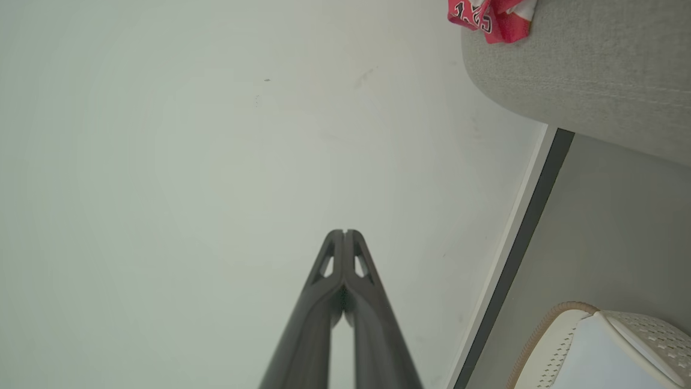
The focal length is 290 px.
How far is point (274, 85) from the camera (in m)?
0.51
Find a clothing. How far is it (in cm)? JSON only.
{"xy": [493, 5], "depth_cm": 22.0}
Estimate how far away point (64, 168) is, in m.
0.54
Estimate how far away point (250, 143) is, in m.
0.55
